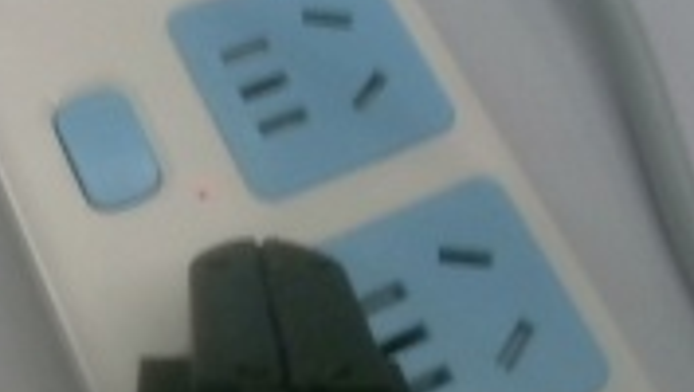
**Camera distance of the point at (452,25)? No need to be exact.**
7 inches

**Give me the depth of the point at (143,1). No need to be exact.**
5 inches

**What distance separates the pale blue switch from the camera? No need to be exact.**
5 inches

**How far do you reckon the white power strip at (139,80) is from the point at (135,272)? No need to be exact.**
1 inch

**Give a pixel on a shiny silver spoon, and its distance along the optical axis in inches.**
I can't answer that: there isn't a shiny silver spoon in the photo.

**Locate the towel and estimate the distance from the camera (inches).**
This photo doesn't show any towel.

